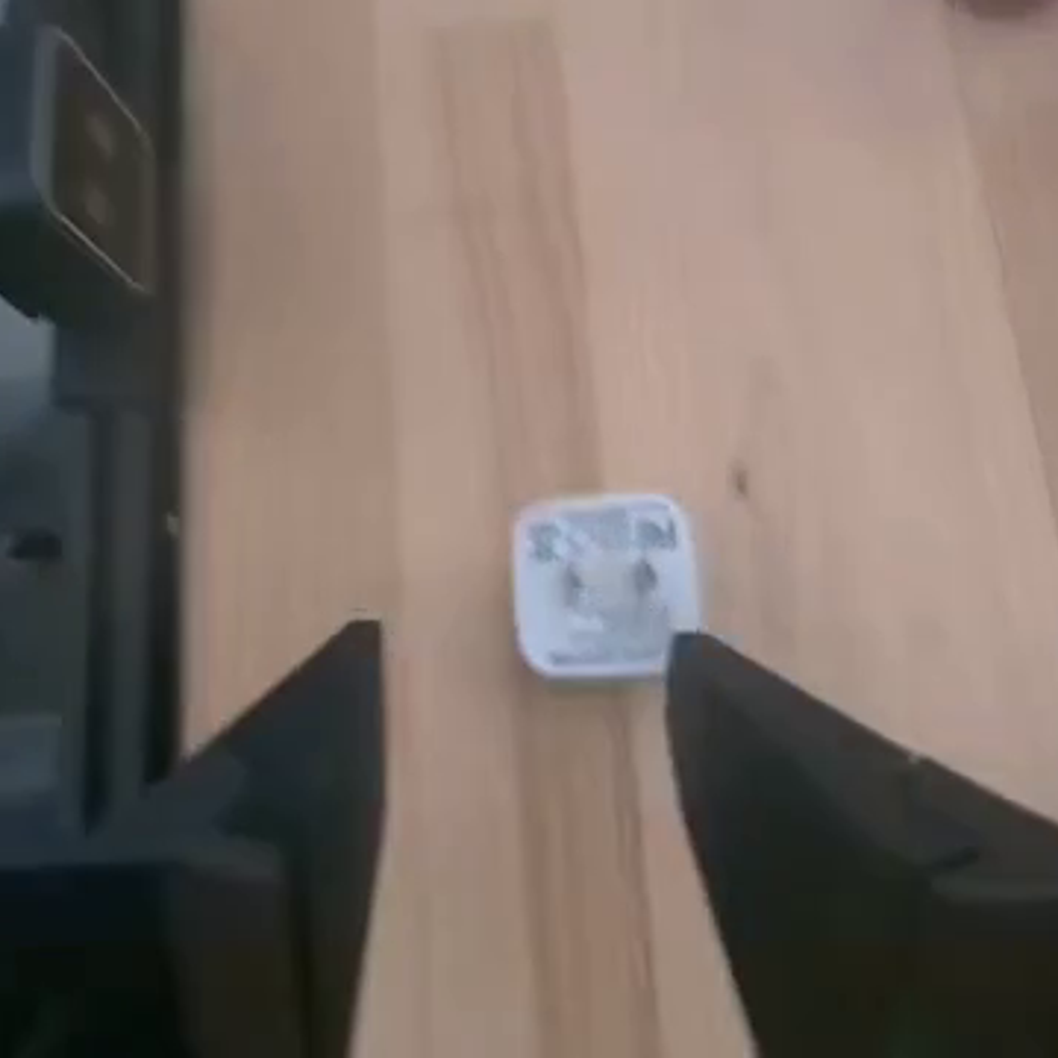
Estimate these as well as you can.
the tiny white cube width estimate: 33 millimeters.
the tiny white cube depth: 167 millimeters.
